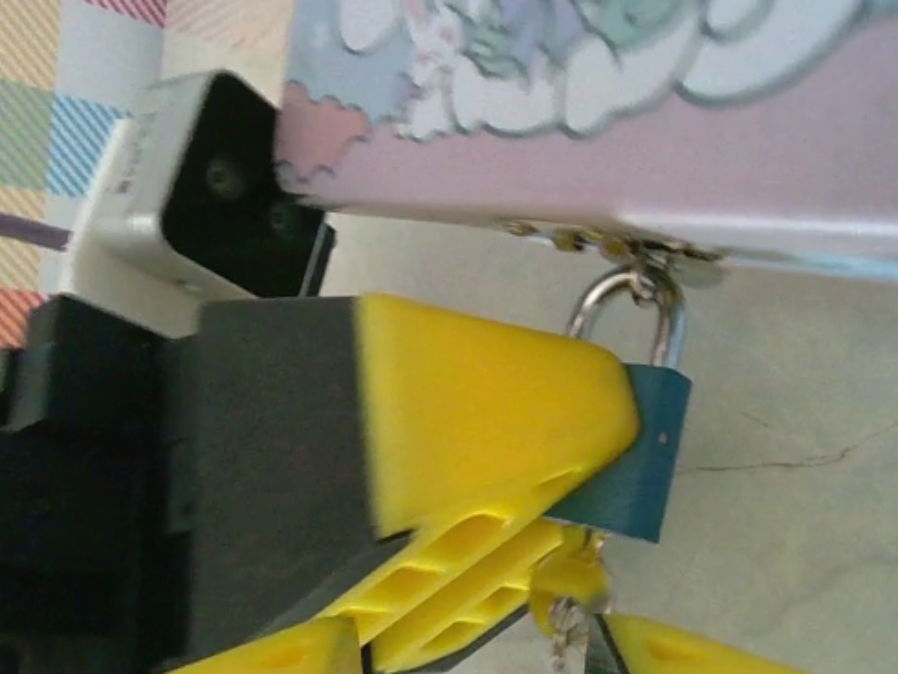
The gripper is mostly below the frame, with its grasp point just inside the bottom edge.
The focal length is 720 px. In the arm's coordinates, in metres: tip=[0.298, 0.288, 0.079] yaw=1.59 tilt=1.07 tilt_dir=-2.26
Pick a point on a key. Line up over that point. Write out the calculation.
Key: at (570, 576)
Spot straight below the gripper: (787, 599)
Error right in the image: about -0.008 m
Error up in the image: about 0.007 m
Image right, in the arm's axes = (cos(yaw), sin(yaw)) = (cos(1.59), sin(1.59)) = (-0.019, 1.000)
Image up, in the arm's axes = (-sin(yaw), cos(yaw)) = (-1.000, -0.019)
Move = error right * image right + error up * image up = -0.008 * (-0.019, 1.000) + 0.007 * (-1.000, -0.019) = (-0.007, -0.008) m
Target = tip + move = (0.298, 0.288) + (-0.007, -0.008) = (0.291, 0.280) m
Distance to move = sqrt((-0.007)^2 + (-0.008)^2) = 0.011 m
Already lined up (within 0.02 m)? 0.011 < 0.02, so yes
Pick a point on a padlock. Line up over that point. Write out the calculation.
Padlock: at (647, 458)
Spot straight below the gripper: (787, 599)
Error right in the image: about 0.010 m (measured in the arm's xy plane; from this camera angle, the point appears left of the landing spot)
Error up in the image: about 0.025 m
Image right, in the arm's axes = (cos(yaw), sin(yaw)) = (cos(1.59), sin(1.59)) = (-0.019, 1.000)
Image up, in the arm's axes = (-sin(yaw), cos(yaw)) = (-1.000, -0.019)
Move = error right * image right + error up * image up = 0.010 * (-0.019, 1.000) + 0.025 * (-1.000, -0.019) = (-0.025, 0.010) m
Target = tip + move = (0.298, 0.288) + (-0.025, 0.010) = (0.273, 0.298) m
Distance to move = sqrt((-0.025)^2 + 0.010^2) = 0.027 m
Already lined up (within 0.02 m)? 0.027 >= 0.02, so no
